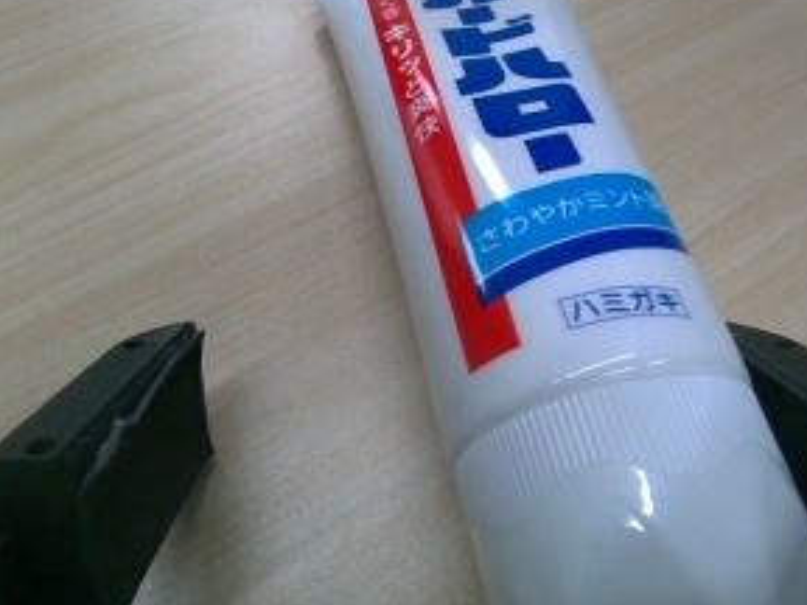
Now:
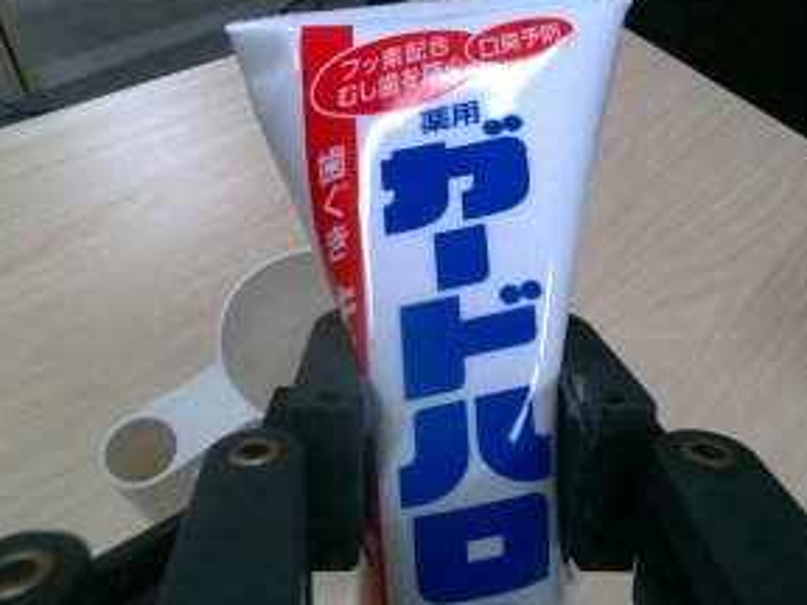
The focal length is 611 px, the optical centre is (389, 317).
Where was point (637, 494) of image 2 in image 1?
on the gripper
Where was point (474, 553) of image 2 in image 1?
moved
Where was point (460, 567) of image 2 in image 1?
moved
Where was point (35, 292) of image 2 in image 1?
out of view
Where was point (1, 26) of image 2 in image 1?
out of view
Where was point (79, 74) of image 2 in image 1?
out of view
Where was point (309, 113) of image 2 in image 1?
moved
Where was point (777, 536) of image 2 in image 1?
on the gripper
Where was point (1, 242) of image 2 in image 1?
out of view
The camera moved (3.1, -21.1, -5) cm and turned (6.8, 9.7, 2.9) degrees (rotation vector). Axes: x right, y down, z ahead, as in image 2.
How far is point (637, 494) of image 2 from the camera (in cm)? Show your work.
In image 1: it moves with the camera, so can't triangulate
Depth ≈ 7.7 cm
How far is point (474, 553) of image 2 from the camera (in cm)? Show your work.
In image 1: it moved, so can't triangulate
Depth ≈ 8.4 cm
